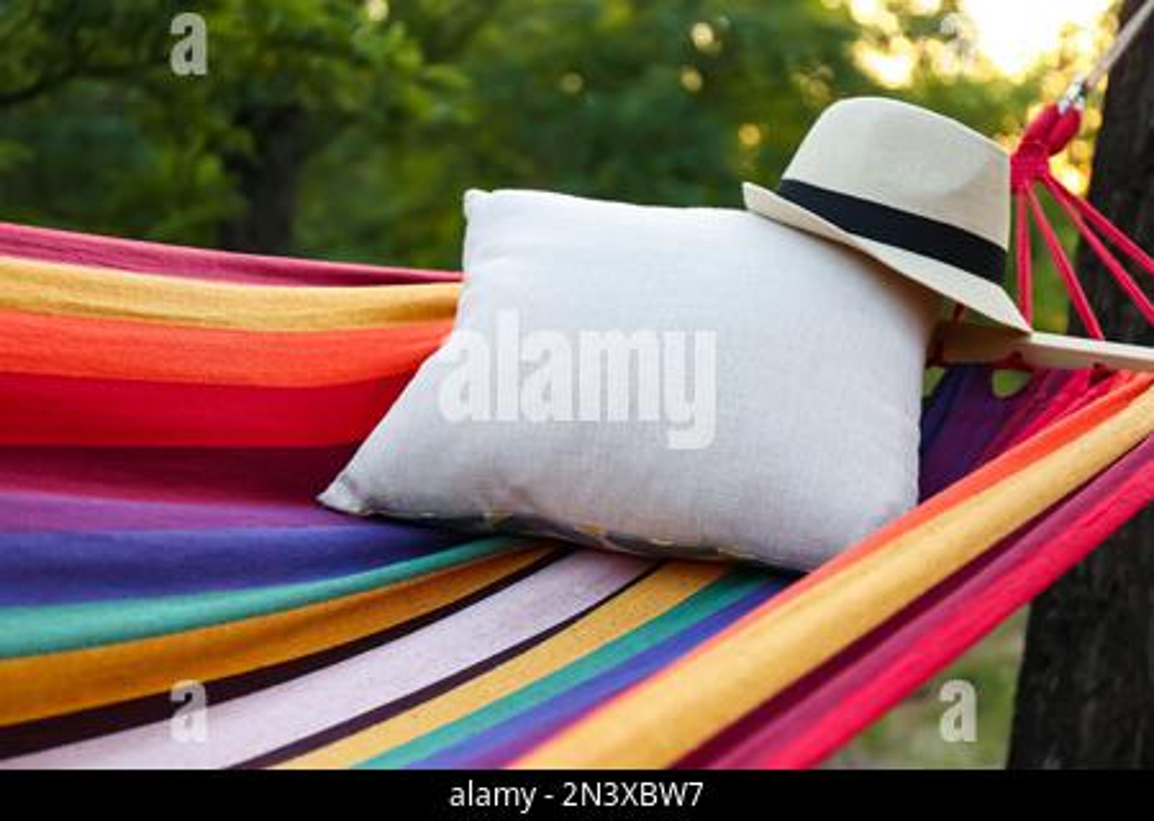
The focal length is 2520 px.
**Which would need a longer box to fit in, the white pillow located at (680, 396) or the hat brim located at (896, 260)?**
The white pillow.

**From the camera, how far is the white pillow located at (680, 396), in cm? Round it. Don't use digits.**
One hundred ninety-seven centimetres.

